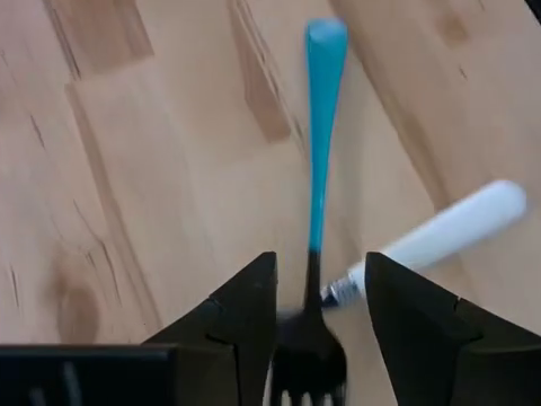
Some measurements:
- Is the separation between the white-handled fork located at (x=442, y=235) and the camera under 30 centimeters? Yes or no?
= Yes
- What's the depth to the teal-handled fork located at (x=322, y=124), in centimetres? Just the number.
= 15.5
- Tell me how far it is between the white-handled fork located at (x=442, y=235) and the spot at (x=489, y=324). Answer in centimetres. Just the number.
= 8.5
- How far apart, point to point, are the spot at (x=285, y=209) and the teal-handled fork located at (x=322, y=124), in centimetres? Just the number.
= 4.0
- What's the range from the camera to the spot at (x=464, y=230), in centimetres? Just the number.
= 14.1
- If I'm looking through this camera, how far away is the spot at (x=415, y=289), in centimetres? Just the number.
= 7.7
